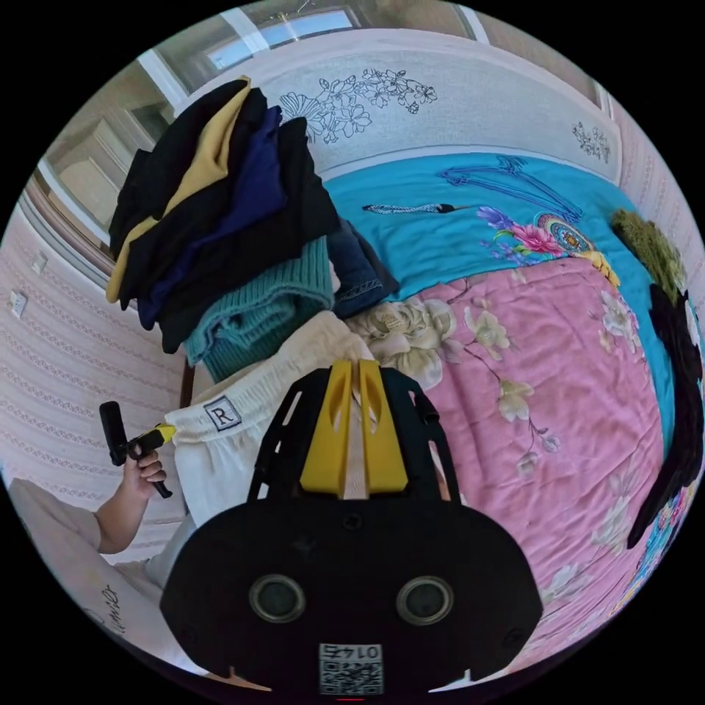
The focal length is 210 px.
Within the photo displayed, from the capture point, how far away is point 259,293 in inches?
7.04

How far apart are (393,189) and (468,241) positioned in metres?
0.283

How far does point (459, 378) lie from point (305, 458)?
23.9cm

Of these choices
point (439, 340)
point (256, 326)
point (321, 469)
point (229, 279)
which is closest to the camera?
point (321, 469)

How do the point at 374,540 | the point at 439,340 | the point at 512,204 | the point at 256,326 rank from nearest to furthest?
the point at 374,540
the point at 256,326
the point at 439,340
the point at 512,204

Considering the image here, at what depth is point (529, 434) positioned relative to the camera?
19.4cm

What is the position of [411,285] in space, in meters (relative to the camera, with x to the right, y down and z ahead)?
(0.094, -0.123, 0.319)

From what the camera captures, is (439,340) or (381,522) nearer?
(381,522)

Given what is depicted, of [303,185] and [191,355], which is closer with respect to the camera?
[303,185]

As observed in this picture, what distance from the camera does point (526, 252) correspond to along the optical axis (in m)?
0.296

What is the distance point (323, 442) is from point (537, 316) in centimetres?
36.3

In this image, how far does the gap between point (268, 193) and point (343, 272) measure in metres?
0.166

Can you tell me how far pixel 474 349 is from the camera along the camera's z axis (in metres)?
0.255

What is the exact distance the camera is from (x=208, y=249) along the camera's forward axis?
0.153 m

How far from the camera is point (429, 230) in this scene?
0.357 m

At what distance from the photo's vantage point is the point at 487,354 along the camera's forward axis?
0.812ft

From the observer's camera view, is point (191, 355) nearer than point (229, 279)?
No

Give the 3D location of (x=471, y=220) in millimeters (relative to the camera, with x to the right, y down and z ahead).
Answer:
(256, -305, 348)

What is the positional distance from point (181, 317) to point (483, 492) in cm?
43.7

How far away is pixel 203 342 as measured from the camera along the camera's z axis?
0.747 ft

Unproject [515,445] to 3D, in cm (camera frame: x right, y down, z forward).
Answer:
(20.0, 10.6, 19.5)

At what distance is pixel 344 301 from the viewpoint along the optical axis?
0.280 m

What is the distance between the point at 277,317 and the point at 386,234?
0.302 metres
